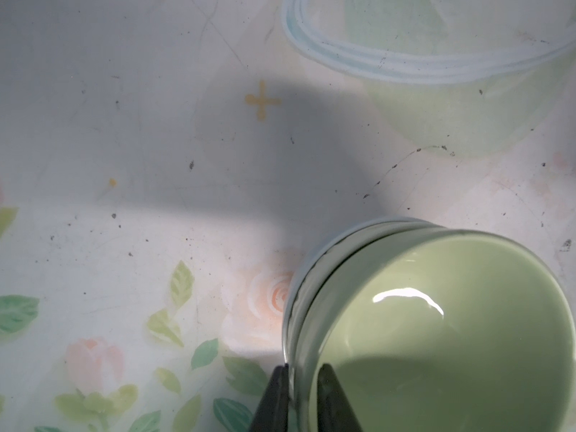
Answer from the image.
the point at [40, 126] z-depth ... 0.17 meters
the point at [119, 130] z-depth ... 0.17 meters
the point at [120, 252] z-depth ... 0.17 meters
the point at [433, 42] z-depth ... 0.18 meters
the point at [551, 47] z-depth ... 0.18 meters
the point at [208, 141] z-depth ... 0.17 meters
the point at [499, 52] depth ... 0.18 meters
